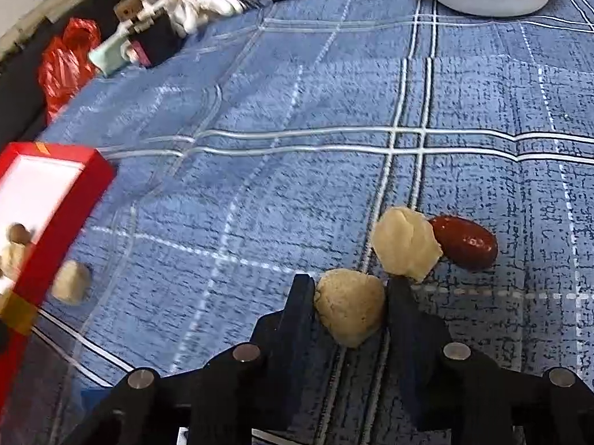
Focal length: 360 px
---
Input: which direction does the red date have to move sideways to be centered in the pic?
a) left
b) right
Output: a
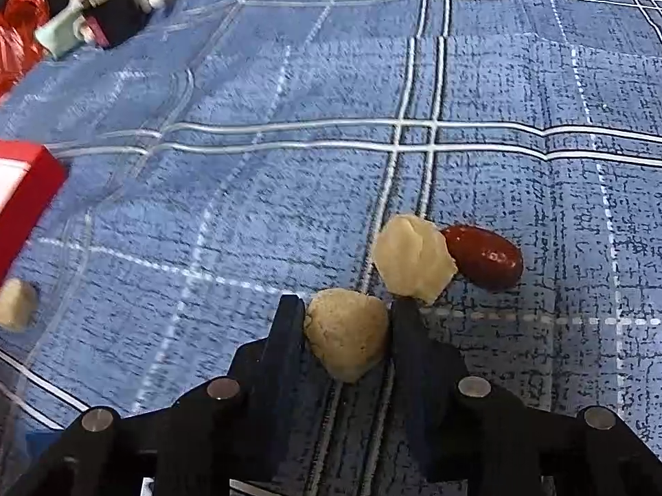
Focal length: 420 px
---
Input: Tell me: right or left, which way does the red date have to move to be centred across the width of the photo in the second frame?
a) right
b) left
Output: b
